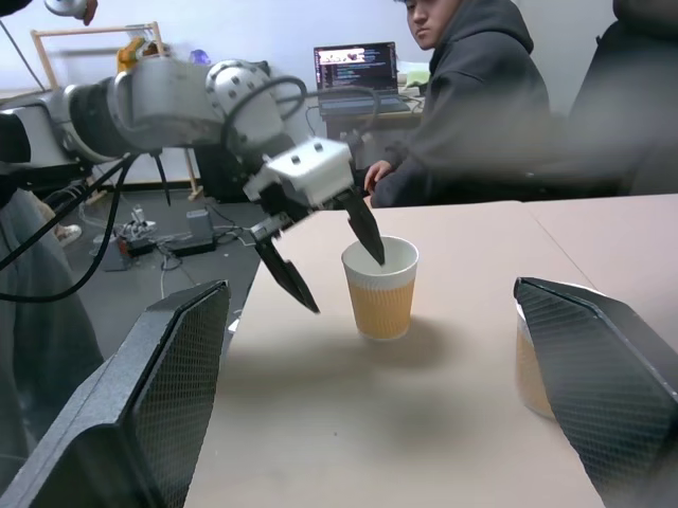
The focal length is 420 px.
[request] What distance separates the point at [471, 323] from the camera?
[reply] about 41.5 centimeters
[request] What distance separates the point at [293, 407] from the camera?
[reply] about 34.5 centimeters
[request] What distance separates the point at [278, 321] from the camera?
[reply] about 44.1 centimeters
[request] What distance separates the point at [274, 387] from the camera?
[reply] about 36.5 centimeters
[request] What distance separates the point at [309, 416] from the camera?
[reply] about 33.7 centimeters
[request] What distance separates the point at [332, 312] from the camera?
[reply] about 44.6 centimeters
